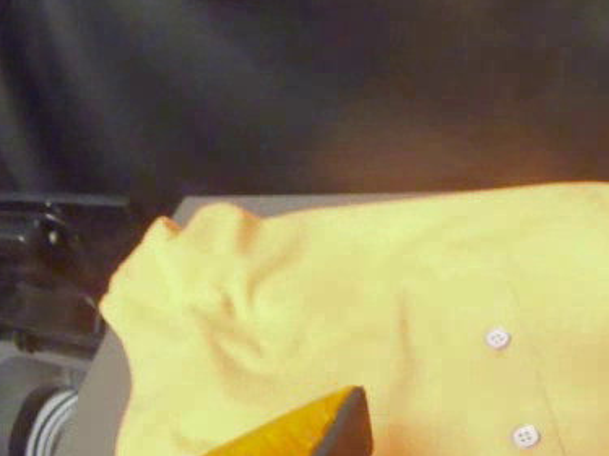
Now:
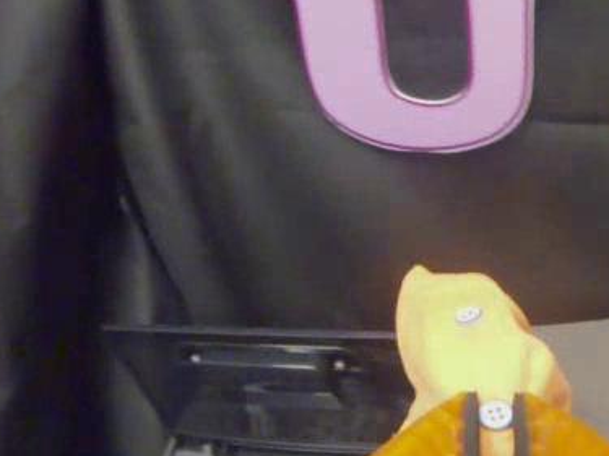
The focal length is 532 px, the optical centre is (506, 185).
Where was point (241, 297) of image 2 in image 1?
[84, 174]
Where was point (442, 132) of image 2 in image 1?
out of view
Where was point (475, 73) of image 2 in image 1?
out of view
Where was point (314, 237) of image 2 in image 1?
[137, 102]
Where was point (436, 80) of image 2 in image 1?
out of view
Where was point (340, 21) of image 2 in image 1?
out of view
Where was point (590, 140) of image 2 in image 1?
out of view
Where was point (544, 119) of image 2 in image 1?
out of view
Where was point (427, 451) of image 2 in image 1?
on the gripper
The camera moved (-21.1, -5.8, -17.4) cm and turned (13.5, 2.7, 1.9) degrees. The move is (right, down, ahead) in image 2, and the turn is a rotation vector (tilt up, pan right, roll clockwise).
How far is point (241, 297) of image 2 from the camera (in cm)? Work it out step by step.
In image 1: (84, 174)
Lens distortion: too large to triangulate
Depth ≈ 68.6 cm
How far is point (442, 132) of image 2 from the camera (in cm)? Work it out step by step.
In image 1: out of view, so can't triangulate
Depth ≈ 62.1 cm
